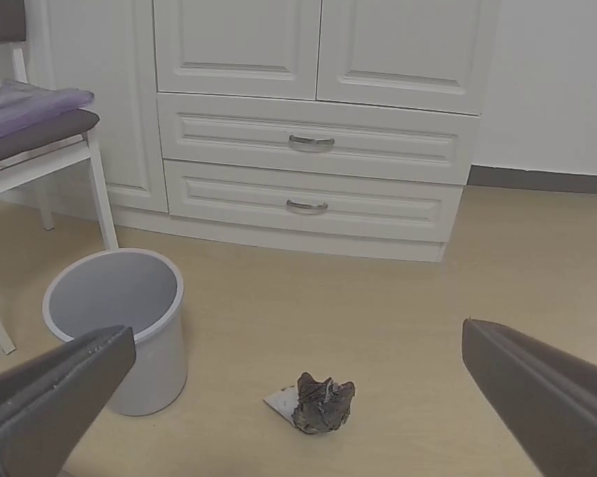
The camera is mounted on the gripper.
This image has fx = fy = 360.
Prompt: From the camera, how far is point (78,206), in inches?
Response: Around 41.7 inches

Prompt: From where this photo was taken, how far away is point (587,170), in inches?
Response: Around 53.3 inches

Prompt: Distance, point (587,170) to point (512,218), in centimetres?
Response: Around 55.6 centimetres

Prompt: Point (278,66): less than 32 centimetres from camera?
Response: No

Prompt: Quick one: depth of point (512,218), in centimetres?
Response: Around 124.7 centimetres

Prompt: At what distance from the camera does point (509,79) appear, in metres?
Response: Around 1.176 metres

